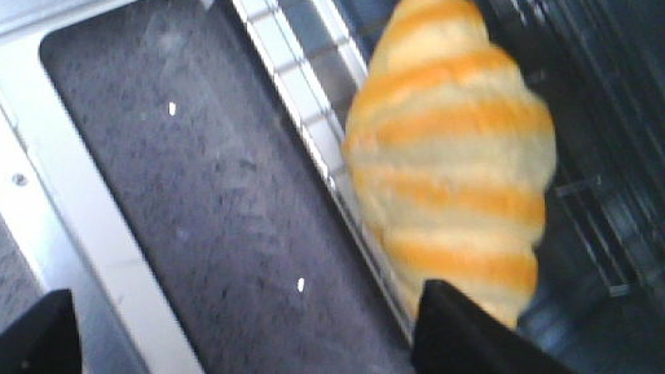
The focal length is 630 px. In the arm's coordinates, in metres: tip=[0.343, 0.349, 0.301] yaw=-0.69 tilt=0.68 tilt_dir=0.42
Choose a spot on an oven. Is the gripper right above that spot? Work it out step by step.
Oven: pixel (145, 78)
Spot straight below the gripper: (135, 326)
Offset right in the image ≈ 0.008 m
Offset up in the image ≈ 0.114 m
Image right, in the arm's axes = (cos(yaw), sin(yaw)) = (cos(-0.69), sin(-0.69)) = (0.771, -0.637)
Image up, in the arm's axes = (-sin(yaw), cos(yaw)) = (0.637, 0.771)
Move = offset right * image right + offset up * image up = 0.008 * (0.771, -0.637) + 0.114 * (0.637, 0.771) = (0.079, 0.083) m
Target = tip + move = (0.343, 0.349) + (0.079, 0.083) = (0.422, 0.432) m
Length of the move = sqrt(0.079^2 + 0.083^2) = 0.115 m
Lined up (within 0.02 m)? 0.115 >= 0.02, so no
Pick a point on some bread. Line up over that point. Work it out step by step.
Bread: pixel (450, 143)
Spot straight below the gripper: (135, 326)
Offset right in the image ≈ 0.094 m
Offset up in the image ≈ 0.057 m
Image right, in the arm's axes = (cos(yaw), sin(yaw)) = (cos(-0.69), sin(-0.69)) = (0.771, -0.637)
Image up, in the arm's axes = (-sin(yaw), cos(yaw)) = (0.637, 0.771)
Move = offset right * image right + offset up * image up = 0.094 * (0.771, -0.637) + 0.057 * (0.637, 0.771) = (0.109, -0.016) m
Target = tip + move = (0.343, 0.349) + (0.109, -0.016) = (0.452, 0.333) m
Length of the move = sqrt(0.109^2 + (-0.016)^2) = 0.110 m
Already lined up (within 0.02 m)? 0.110 >= 0.02, so no
